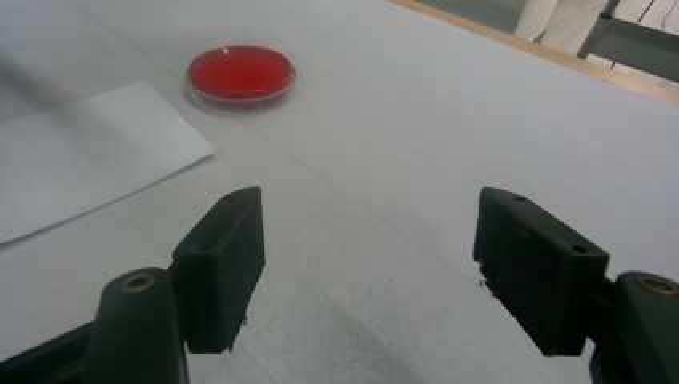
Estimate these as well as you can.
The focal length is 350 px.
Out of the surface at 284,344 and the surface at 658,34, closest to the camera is the surface at 284,344.
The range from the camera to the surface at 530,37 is 184 cm.
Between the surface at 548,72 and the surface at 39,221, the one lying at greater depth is the surface at 548,72.
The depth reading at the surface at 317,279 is 16 cm.
